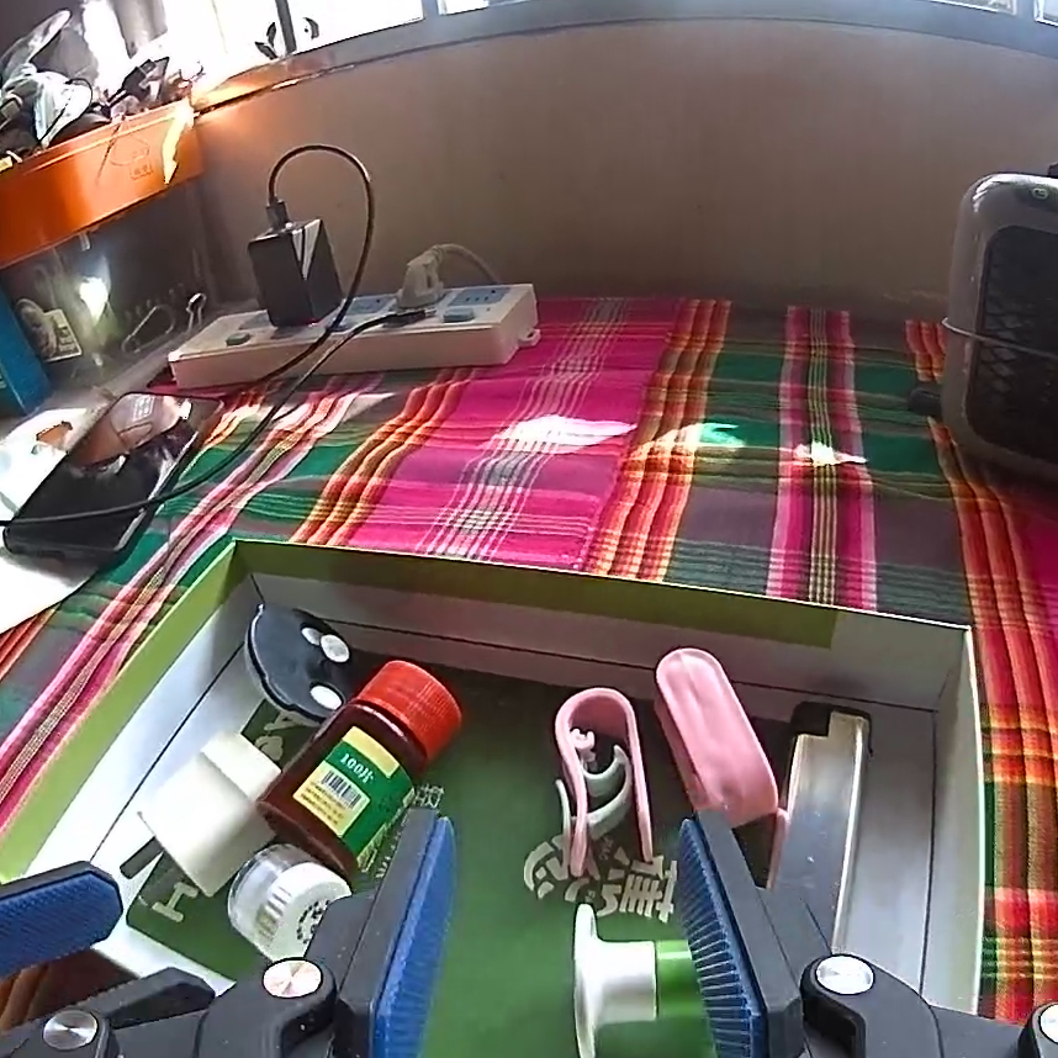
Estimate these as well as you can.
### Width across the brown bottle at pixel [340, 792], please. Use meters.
~0.029 m

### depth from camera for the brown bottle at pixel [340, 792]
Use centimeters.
~17.8 cm

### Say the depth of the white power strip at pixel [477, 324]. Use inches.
~15.8 in

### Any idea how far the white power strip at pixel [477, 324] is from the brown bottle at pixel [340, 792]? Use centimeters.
~31.2 cm

